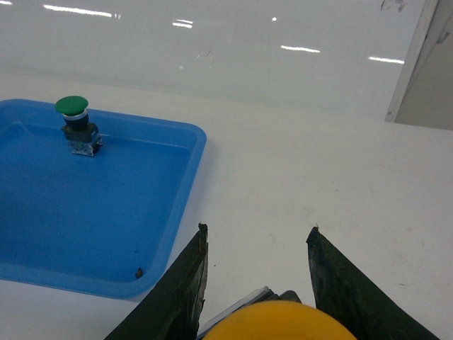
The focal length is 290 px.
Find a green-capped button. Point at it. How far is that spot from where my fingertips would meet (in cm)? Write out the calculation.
Where the fingertips would meet: at (257, 243), depth ≈ 10.1 cm
Green-capped button: at (71, 105), depth ≈ 34.9 cm
Forward = object depth - fingertip depth = 34.9 - 10.1 = 24.8 cm
Right of the fingertips ≈ -20.6 cm
Down from the fingertips ≈ -11.2 cm
Total distance = √(forward² + right² + down²) = √(24.8² + (-20.6)² + (-11.2)²) = 34.1 cm
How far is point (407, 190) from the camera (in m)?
0.410
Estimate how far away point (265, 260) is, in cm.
30.9
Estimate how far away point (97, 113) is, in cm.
41.9
